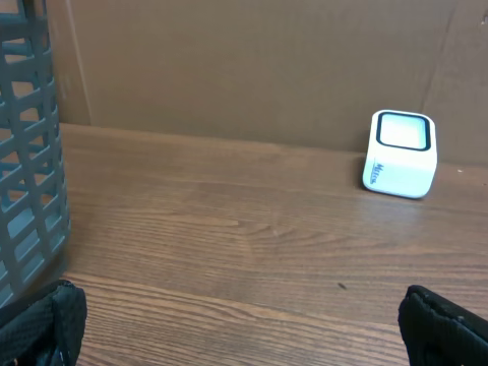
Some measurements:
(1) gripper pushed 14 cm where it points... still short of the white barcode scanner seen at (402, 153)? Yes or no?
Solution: yes
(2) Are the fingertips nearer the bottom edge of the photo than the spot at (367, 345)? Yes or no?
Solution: no
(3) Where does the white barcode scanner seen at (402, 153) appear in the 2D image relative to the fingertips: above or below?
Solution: above
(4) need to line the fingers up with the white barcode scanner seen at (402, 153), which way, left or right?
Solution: right
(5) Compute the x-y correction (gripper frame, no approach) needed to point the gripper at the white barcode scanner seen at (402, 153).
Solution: 21.9 cm to the right, 8.6 cm down
